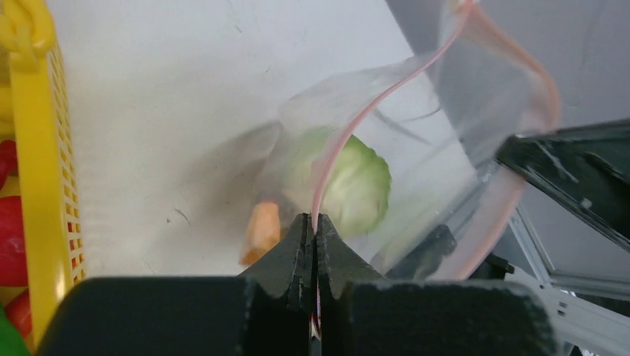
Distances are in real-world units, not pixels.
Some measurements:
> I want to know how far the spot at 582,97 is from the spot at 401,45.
About 304 mm, straight-line.
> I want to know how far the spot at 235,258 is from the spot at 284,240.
About 326 mm, straight-line.
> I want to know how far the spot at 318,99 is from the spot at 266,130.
About 97 mm, straight-line.
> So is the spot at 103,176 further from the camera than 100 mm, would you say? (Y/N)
Y.
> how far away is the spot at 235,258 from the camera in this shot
410 mm, roughly.
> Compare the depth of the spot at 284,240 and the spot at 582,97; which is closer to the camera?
Going with the spot at 284,240.
